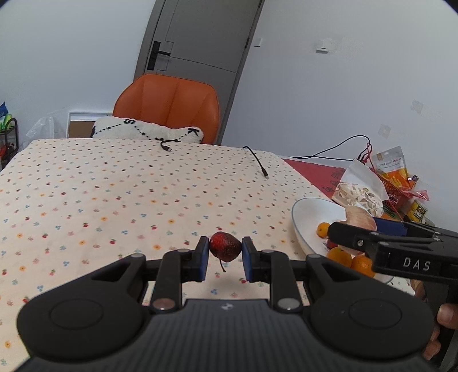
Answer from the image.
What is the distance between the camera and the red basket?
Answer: around 597mm
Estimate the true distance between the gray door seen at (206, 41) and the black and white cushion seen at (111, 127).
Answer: around 1209mm
